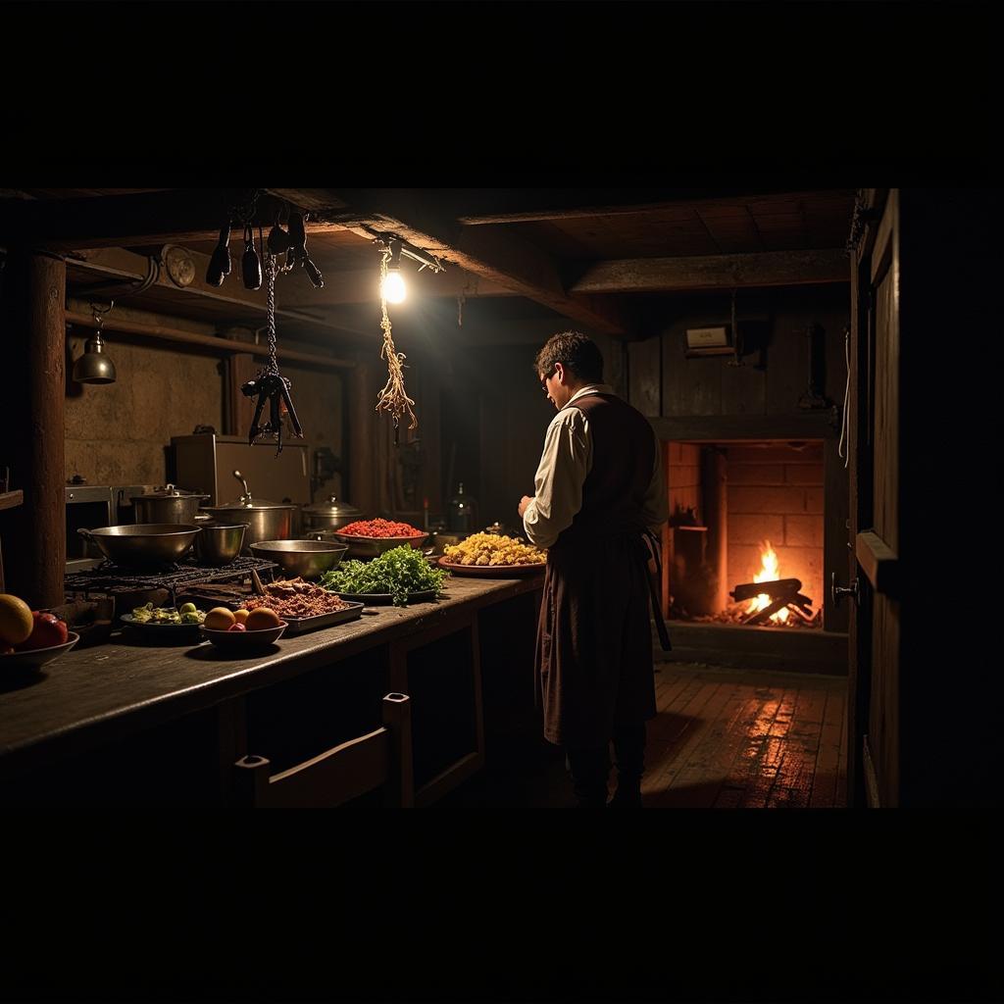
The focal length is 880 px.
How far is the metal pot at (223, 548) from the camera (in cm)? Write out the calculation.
Edges: (194, 544), (244, 544)
Actual size ≈ 25.1 cm
Size in pixels = 244 − 194 = 50 px
Distance from the camera = focal length × actual size / size in pixels = 880 × 25.1 / 50 = 441.8 cm
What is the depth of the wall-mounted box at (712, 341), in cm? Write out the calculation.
Edges: (685, 342), (731, 339)
Actual size ≈ 39.6 cm
Size in pixels = √((731 − 685)² + (342 − 339)²) = 46 px
Distance from the camera = focal length × actual size / size in pixels = 880 × 39.6 / 46 = 757.6 cm
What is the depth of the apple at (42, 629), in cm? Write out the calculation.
Edges: (18, 648), (67, 625)
Actual size ≈ 17.9 cm
Size in pixels = √((67 − 18)² + (648 − 625)²) = 54 px
Distance from the camera = focal length × actual size / size in pixels = 880 × 17.9 / 54 = 291.7 cm
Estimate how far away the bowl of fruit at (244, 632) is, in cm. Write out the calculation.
Edges: (202, 628), (286, 628)
Actual size ≈ 31.2 cm
Size in pixels = 286 − 202 = 84 px
Distance from the camera = focal length × actual size / size in pixels = 880 × 31.2 / 84 = 326.9 cm
